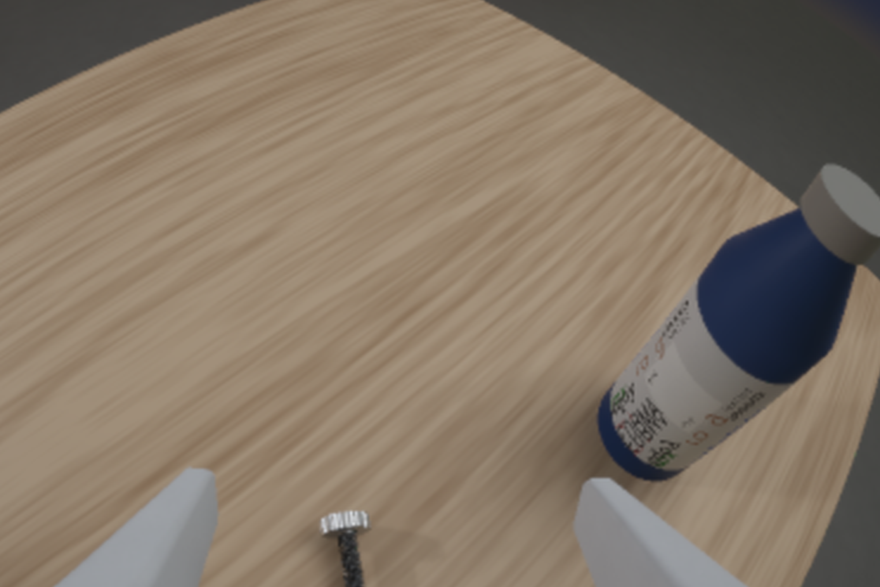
Operator: Please find the distance between the bottle at (743, 330) and the gripper's fingertips. Round it.
Robot: 13 centimeters
Operator: 80 centimeters forward along the gripper axis — would that still leave it short of pixel (214, 62)? (yes/no)
Robot: No
Operator: Test item: indicate whether the bolt at (346, 536) is located left or right of the gripper.
Robot: Left
Operator: Give me the side offset to pixel (687, 514), measured from the fingertips. Round it.
Robot: Right 14 centimeters
Operator: Is pixel (594, 389) on the gripper's right or left side?
Robot: Right
Operator: Tell me whether the bolt at (346, 536) is above or below the gripper axis in the wrist view, and how far. Round it.
Robot: Down 7 centimeters
Operator: How much do the fingers need to go left or right to get in line with pixel (214, 62)? Round it.
Robot: Left 12 centimeters
